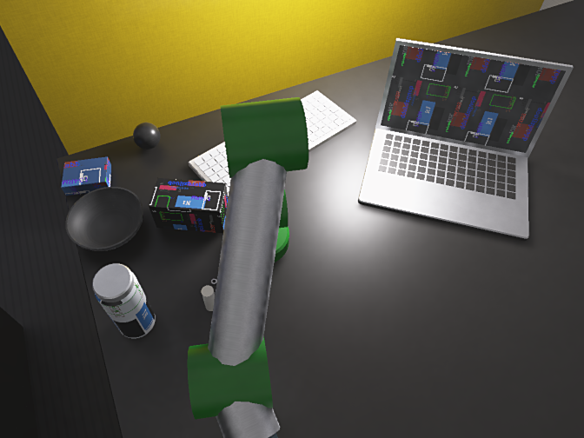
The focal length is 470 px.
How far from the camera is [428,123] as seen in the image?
0.99 m

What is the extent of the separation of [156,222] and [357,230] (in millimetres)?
377

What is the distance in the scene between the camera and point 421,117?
985 mm

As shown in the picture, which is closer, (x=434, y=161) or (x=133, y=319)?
(x=133, y=319)

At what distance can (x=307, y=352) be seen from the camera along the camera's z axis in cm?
74.3

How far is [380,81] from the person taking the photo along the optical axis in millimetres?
1136

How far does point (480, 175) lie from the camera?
952 millimetres

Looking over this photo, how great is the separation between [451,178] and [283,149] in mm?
573

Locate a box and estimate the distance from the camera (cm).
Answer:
(86, 175), 90.7 cm

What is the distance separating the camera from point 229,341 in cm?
48.6

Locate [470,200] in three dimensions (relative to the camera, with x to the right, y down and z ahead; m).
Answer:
(0.341, -0.036, 0.915)

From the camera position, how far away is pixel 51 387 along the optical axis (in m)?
1.29

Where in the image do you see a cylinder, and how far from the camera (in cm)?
(208, 297), 73.7 cm

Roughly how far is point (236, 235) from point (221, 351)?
12.5 cm

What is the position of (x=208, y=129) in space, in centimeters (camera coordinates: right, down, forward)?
(-18.8, -19.9, 102.9)

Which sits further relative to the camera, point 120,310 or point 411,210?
point 411,210

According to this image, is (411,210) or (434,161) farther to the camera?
(434,161)

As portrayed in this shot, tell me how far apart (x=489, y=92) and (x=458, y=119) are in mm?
76

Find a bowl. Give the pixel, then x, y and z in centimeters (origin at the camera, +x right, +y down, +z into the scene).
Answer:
(104, 218), at (-36.2, -0.1, 87.8)

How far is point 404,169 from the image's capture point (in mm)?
957
